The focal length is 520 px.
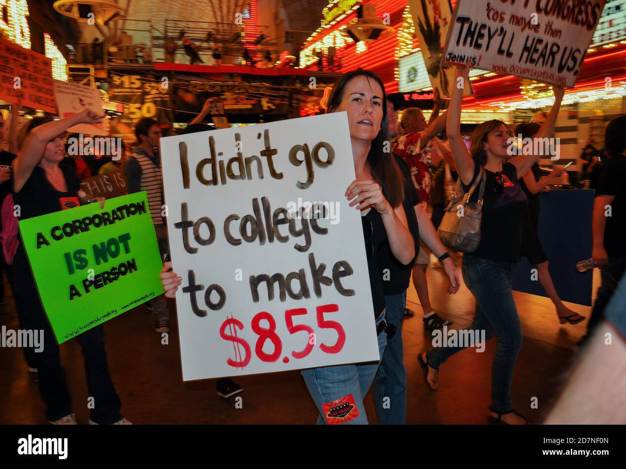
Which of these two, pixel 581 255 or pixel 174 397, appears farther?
pixel 581 255

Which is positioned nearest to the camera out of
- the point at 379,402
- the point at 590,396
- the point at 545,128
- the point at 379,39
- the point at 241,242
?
the point at 590,396

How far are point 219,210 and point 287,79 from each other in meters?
14.6

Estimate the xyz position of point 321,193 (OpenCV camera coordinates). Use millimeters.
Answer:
(34, -169, 2121)

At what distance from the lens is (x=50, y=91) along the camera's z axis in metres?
5.71

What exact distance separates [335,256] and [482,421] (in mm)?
2473

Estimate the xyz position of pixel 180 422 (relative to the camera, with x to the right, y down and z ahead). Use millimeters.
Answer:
(-997, 1420, 3907)

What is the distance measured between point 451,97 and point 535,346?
3.01 m

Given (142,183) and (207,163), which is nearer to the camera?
(207,163)

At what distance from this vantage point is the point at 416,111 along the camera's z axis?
632cm

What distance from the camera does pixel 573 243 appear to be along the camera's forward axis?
5967 mm

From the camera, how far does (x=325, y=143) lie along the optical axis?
214 centimetres

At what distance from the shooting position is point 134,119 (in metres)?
14.2

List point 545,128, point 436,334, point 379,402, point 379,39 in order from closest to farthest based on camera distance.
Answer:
point 379,402, point 545,128, point 436,334, point 379,39

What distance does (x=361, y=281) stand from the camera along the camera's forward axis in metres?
2.11

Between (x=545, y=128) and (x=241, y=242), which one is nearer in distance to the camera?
(x=241, y=242)

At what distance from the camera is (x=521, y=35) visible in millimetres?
4320

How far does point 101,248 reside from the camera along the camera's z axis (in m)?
3.10

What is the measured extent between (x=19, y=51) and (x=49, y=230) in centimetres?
328

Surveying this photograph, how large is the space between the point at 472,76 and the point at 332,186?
549 inches

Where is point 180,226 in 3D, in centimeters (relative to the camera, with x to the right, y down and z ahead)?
(-55, -3, 214)

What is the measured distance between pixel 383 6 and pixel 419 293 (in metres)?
12.0

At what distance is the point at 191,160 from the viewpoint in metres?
2.18
